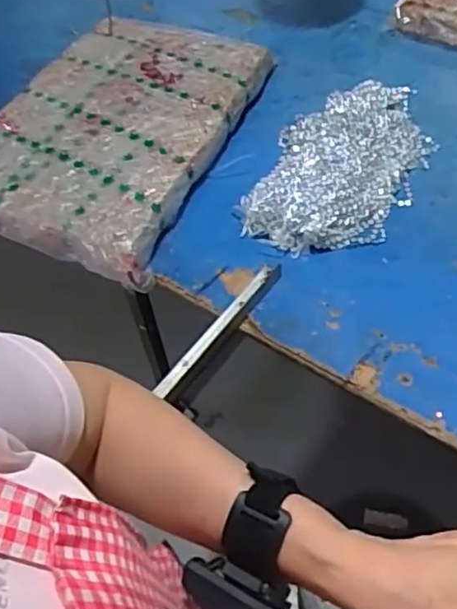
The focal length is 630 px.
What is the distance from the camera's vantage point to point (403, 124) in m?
1.02

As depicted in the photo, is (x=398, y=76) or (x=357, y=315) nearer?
(x=357, y=315)

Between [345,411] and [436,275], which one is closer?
[436,275]

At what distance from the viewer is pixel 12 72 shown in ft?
4.18

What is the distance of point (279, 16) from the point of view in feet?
4.37

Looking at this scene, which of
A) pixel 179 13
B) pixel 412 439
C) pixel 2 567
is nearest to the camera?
pixel 2 567

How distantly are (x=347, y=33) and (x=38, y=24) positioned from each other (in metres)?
0.72

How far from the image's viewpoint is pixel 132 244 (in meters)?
0.86

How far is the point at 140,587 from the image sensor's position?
0.973 feet

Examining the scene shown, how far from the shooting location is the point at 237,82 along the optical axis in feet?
3.53

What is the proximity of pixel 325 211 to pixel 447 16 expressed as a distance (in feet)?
1.84

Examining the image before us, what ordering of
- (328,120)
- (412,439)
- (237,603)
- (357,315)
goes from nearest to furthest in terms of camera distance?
(237,603), (357,315), (328,120), (412,439)

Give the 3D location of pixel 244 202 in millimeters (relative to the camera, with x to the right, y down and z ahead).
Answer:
(23, -151, 917)

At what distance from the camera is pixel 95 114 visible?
1.04 m

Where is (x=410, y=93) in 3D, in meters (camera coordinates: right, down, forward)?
(0.323, -0.375, 1.088)

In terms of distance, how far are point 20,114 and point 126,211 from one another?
0.34 metres

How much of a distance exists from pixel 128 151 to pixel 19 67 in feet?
1.52

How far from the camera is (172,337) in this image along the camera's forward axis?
1310mm

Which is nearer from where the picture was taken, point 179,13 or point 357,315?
point 357,315

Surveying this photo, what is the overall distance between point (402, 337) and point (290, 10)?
90.9cm

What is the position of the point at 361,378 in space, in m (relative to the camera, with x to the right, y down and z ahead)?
(0.158, 0.088, 0.750)

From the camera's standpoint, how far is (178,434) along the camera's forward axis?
1.336ft

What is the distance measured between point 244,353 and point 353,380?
79.4cm
